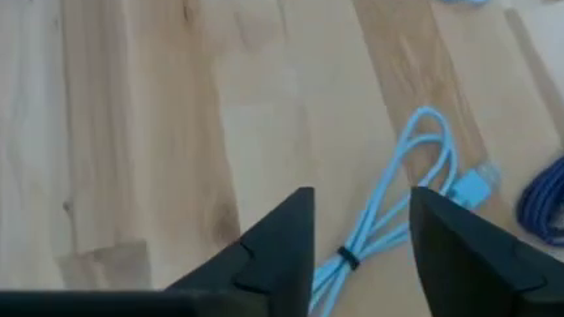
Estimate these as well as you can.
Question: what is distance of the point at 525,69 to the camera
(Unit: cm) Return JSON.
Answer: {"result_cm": 22.4}

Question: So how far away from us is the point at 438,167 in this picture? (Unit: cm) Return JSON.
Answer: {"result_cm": 20.7}

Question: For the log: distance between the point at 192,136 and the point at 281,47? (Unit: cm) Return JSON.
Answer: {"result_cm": 6.8}

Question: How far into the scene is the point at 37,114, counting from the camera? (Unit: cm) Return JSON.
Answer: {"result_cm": 22.5}

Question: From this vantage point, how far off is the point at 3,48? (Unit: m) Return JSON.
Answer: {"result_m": 0.236}

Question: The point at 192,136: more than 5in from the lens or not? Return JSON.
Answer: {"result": true}

